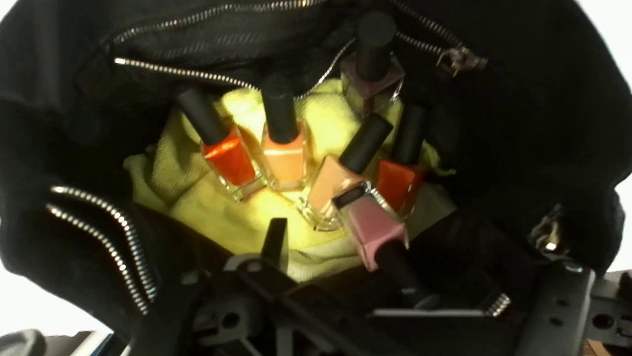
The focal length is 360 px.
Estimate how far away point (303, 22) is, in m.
0.182
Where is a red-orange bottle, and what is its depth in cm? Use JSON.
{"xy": [400, 176], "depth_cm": 22.4}
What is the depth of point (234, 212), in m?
0.248
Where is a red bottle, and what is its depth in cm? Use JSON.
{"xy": [224, 150], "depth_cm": 21.9}
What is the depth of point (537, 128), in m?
0.168
